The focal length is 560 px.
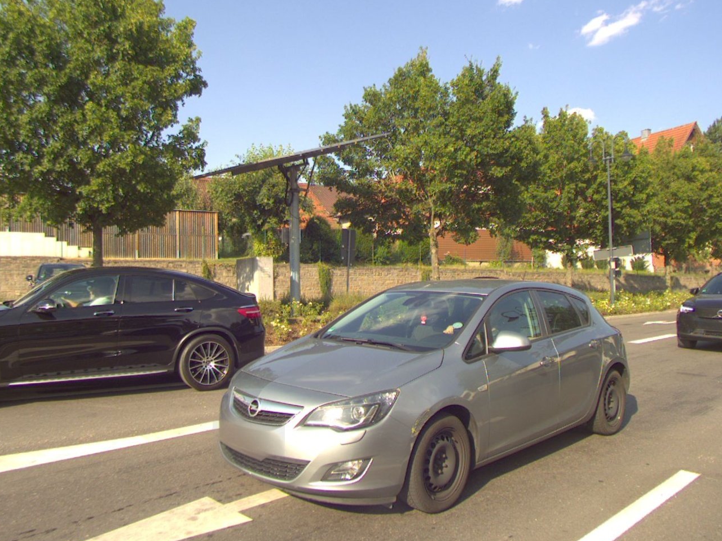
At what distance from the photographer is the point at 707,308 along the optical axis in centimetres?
1190

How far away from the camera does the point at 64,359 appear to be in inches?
246

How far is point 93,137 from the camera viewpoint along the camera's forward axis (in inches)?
415

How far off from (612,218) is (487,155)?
1374cm

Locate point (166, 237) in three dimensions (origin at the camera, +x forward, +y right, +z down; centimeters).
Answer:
(2831, -1011, -166)

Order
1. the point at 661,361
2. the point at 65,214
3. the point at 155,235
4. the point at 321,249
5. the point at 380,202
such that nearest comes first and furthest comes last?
the point at 661,361, the point at 65,214, the point at 380,202, the point at 155,235, the point at 321,249

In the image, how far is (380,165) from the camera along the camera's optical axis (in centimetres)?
1801

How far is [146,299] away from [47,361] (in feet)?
4.31

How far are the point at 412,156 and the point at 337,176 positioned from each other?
251cm

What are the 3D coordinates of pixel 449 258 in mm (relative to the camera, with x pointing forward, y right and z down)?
(38373, 5861, -737)

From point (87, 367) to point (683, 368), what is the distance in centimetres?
894

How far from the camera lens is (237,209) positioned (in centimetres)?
2863

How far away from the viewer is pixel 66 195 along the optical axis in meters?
11.8

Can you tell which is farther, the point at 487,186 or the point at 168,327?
the point at 487,186

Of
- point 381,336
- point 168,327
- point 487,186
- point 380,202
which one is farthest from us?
point 380,202

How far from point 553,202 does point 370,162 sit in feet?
33.0

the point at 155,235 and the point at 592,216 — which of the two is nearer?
the point at 592,216

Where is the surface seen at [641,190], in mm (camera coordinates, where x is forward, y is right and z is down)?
(24545, 11633, -3224)

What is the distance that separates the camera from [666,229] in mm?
30922

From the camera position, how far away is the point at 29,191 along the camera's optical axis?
11.3 metres

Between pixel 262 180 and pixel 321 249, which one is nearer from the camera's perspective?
pixel 262 180

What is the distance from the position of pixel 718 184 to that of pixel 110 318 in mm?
31736

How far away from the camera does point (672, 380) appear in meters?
8.30
